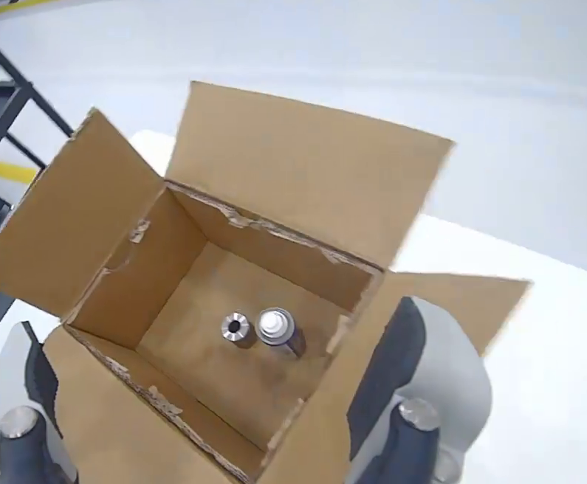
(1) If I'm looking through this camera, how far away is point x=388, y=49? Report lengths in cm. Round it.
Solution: roughly 165 centimetres
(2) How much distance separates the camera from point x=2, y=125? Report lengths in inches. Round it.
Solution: roughly 24 inches
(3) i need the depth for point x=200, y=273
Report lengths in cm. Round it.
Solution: roughly 55 centimetres
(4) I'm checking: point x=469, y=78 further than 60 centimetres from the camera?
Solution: yep
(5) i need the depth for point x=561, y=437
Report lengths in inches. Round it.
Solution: roughly 15 inches
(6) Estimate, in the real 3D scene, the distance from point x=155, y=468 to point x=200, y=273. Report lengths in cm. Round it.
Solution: roughly 30 centimetres
